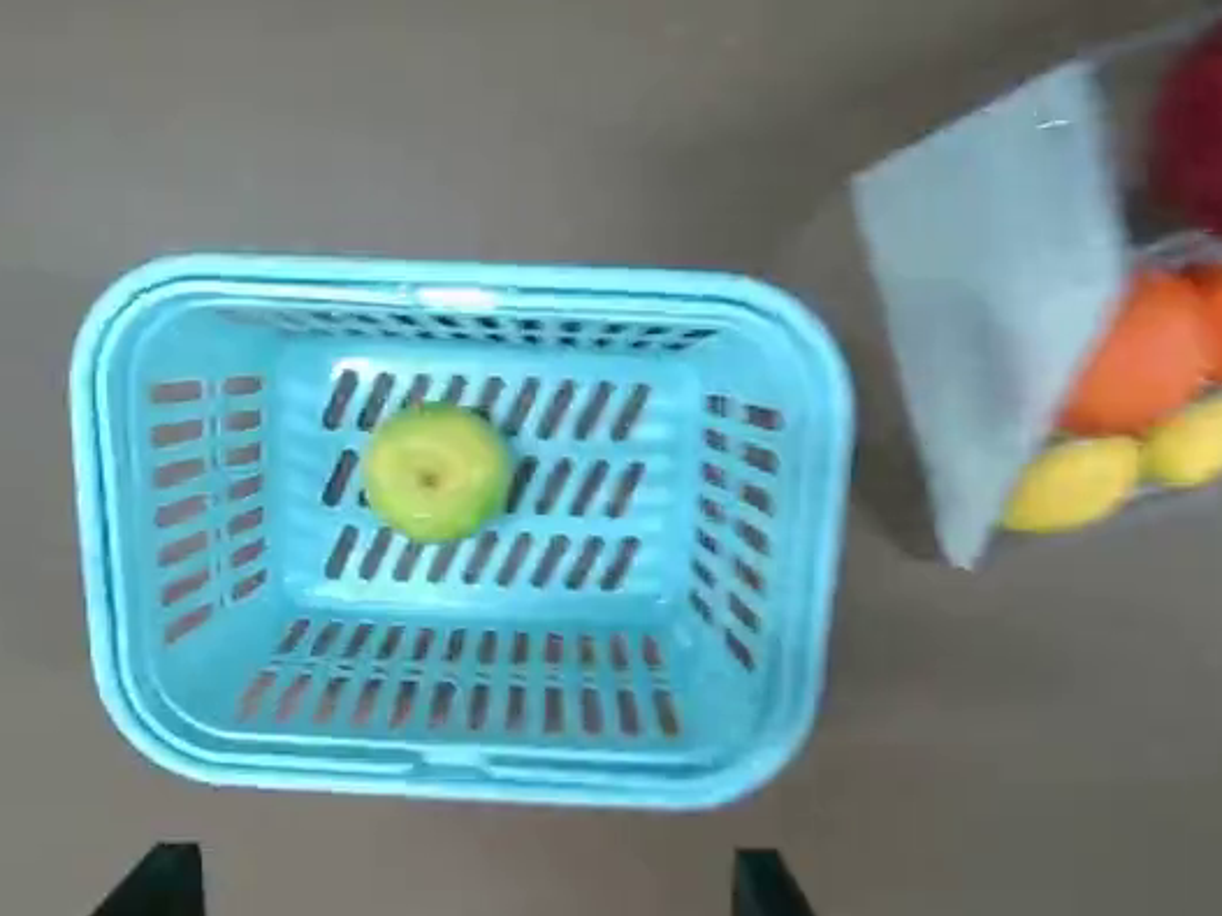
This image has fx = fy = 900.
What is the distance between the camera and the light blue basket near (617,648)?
0.540 metres

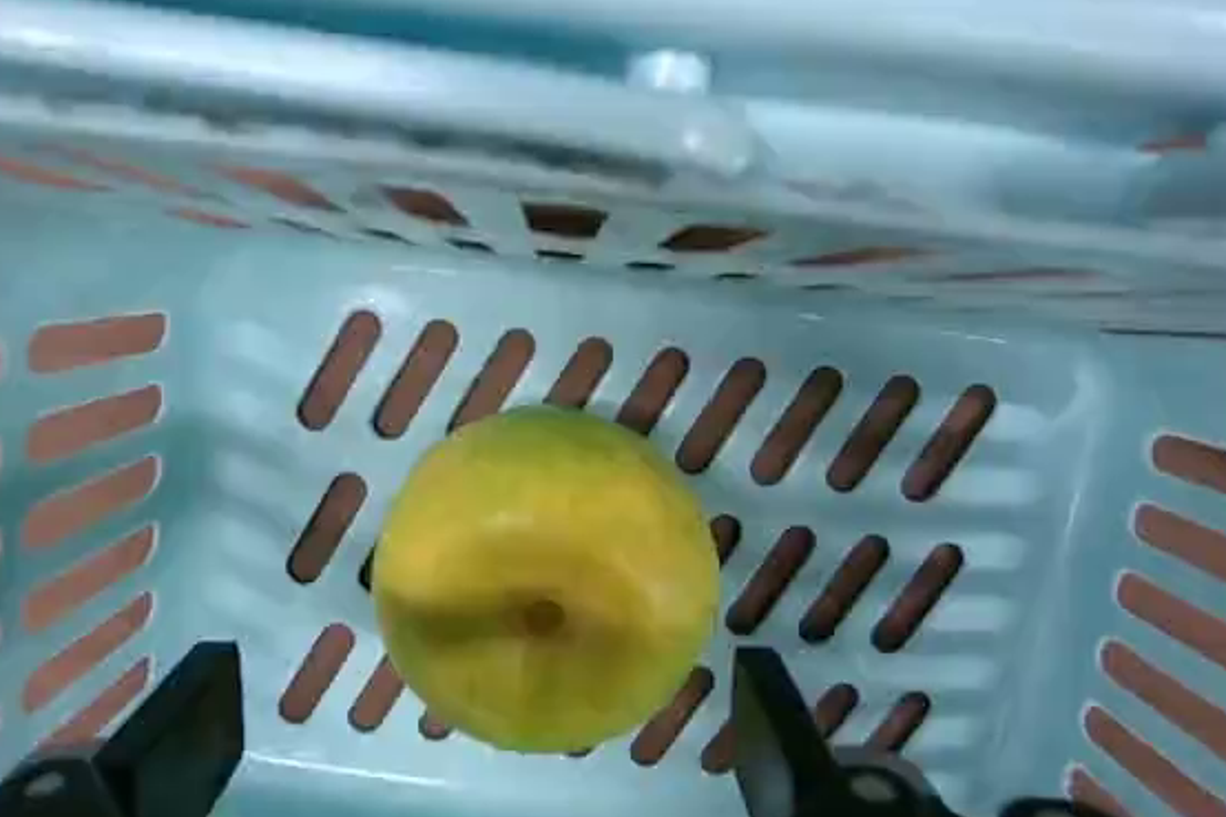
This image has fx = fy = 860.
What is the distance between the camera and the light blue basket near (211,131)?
0.078 metres

